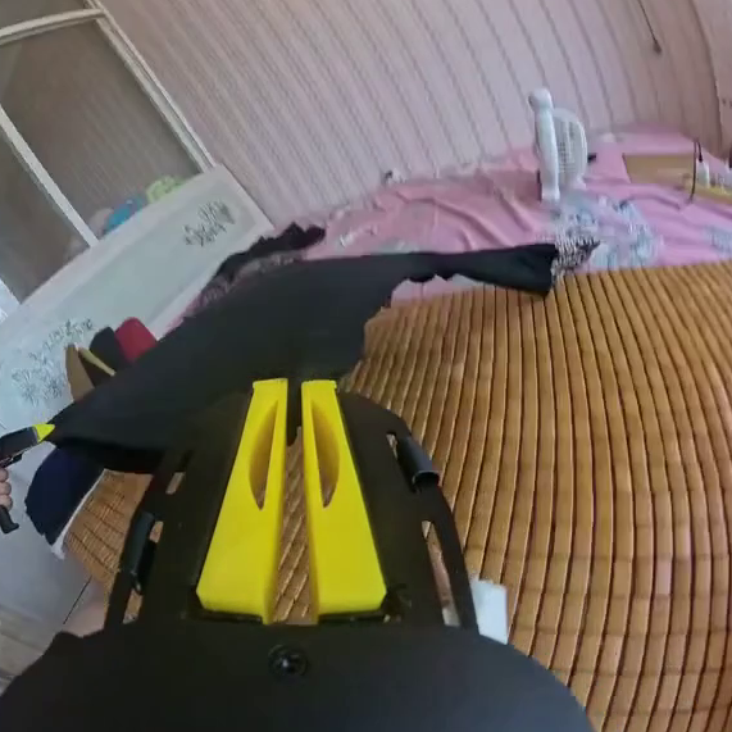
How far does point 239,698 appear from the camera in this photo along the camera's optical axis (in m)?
0.035

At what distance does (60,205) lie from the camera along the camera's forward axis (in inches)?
41.21

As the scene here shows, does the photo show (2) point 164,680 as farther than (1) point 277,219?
No

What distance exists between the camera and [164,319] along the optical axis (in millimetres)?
1388

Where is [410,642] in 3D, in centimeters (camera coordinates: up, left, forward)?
(-4.2, -0.9, 4.6)

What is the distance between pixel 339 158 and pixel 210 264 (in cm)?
86.3

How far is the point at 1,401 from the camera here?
0.796 metres

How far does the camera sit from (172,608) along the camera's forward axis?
0.047 meters

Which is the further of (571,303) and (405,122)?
(405,122)

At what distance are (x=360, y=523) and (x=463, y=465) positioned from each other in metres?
0.423

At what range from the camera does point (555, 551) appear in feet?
1.093

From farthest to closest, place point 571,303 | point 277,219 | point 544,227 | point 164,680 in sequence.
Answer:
point 277,219 → point 544,227 → point 571,303 → point 164,680

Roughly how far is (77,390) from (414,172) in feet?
5.663

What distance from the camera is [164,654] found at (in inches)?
1.46

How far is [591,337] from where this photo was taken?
1.749 feet

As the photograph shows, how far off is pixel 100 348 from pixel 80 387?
13.0cm

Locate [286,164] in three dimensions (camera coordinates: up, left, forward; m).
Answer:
(1.106, 0.389, 1.768)

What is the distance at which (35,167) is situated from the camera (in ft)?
3.022

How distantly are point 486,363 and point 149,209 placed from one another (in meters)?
1.618

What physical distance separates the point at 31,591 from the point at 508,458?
6.257 feet

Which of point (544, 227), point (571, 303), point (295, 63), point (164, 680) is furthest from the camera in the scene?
point (295, 63)

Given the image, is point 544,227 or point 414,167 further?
point 414,167

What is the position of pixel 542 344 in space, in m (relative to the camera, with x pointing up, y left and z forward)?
(0.036, -0.292, 0.566)
